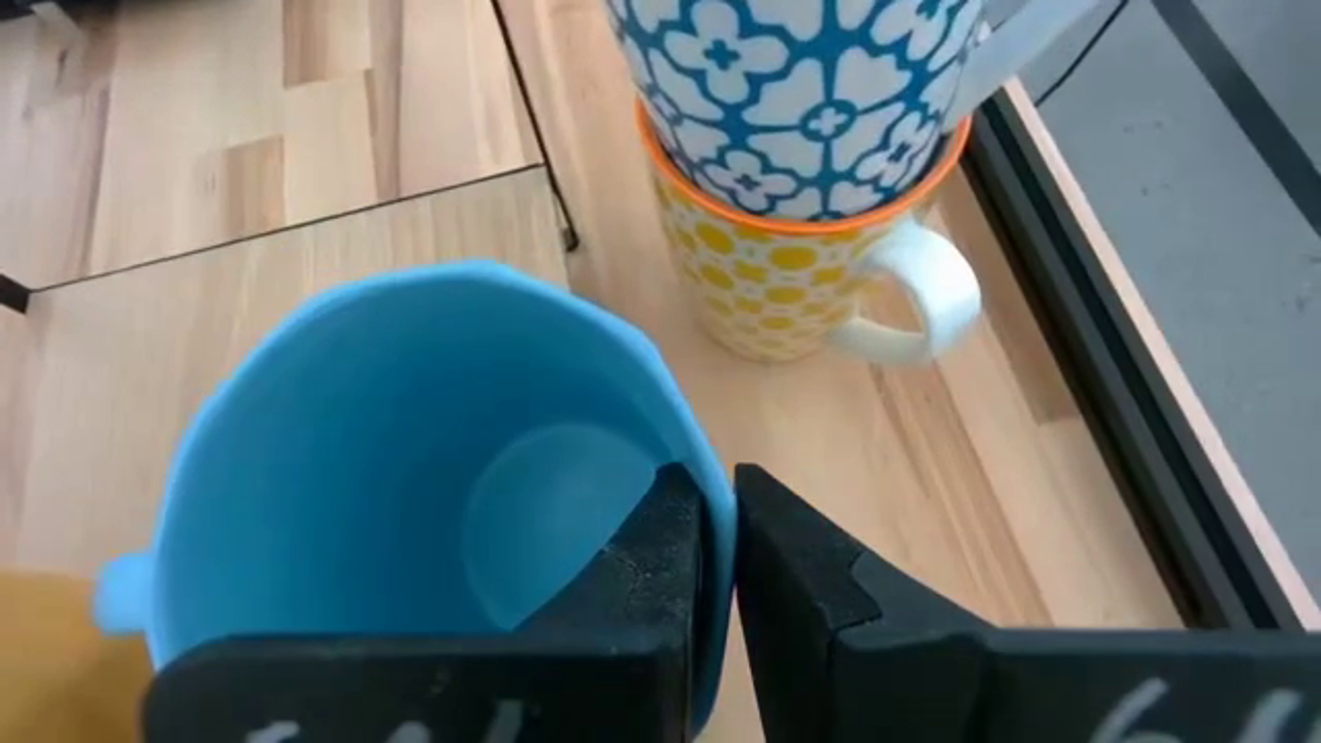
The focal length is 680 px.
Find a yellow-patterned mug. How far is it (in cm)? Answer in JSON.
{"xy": [777, 271], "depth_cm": 17.5}
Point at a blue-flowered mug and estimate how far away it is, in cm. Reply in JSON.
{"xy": [806, 91], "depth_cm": 12.3}
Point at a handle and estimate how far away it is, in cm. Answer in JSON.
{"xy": [911, 254], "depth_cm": 16.5}
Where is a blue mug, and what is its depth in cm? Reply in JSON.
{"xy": [424, 450], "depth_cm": 15.6}
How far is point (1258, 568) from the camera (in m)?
0.203
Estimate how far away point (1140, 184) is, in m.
1.242
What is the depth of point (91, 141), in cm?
33.5
